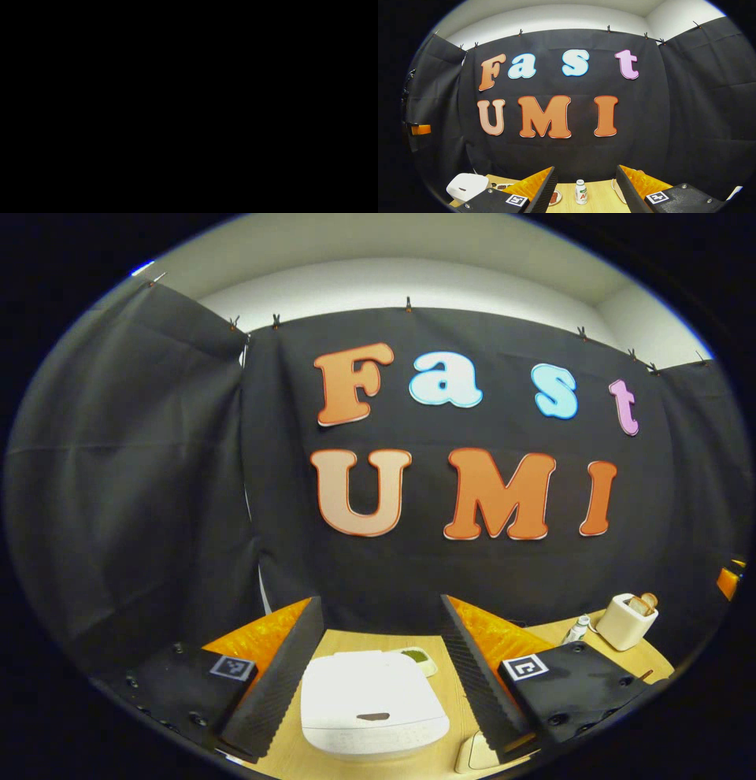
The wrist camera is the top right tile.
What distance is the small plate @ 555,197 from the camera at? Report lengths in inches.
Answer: 20.3 in
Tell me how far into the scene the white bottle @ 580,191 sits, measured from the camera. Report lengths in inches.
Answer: 17.1 in
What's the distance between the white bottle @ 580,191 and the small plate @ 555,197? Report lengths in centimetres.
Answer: 20.4 cm
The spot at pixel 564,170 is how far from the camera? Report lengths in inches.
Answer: 30.6 in
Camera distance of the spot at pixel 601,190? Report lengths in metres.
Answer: 0.559 m
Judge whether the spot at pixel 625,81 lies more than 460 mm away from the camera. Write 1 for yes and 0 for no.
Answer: 1
